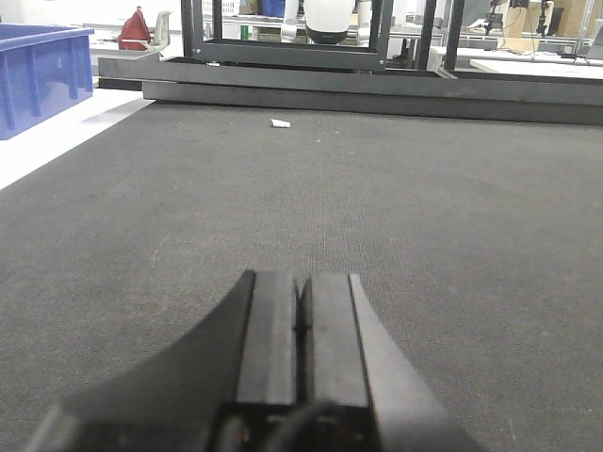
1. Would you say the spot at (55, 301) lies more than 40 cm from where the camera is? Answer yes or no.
no
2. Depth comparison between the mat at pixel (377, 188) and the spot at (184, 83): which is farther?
the spot at (184, 83)
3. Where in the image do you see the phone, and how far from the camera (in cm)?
not found
